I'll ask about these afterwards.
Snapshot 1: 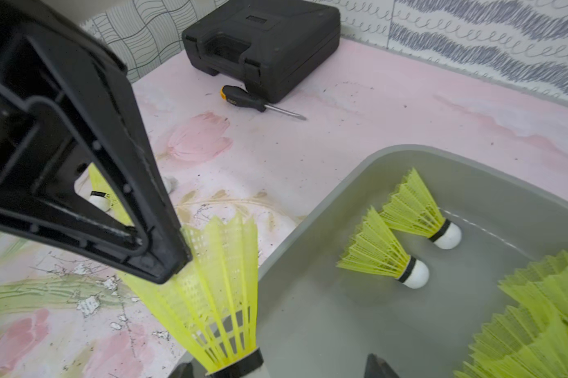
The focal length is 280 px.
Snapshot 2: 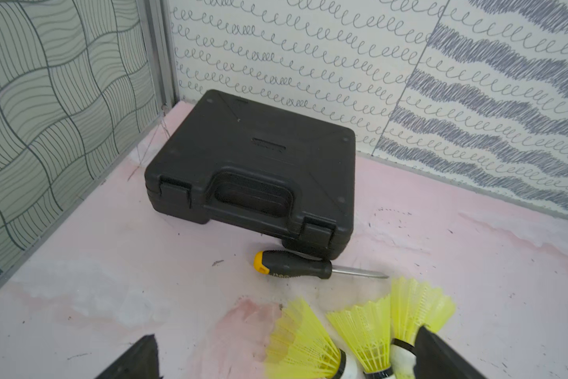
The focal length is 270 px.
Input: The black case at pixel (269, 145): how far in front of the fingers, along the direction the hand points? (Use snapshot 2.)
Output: 10.3 inches
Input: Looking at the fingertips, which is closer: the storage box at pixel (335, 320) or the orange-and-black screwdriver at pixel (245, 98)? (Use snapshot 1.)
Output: The storage box
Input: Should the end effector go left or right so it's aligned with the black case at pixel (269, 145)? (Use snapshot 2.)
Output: Left
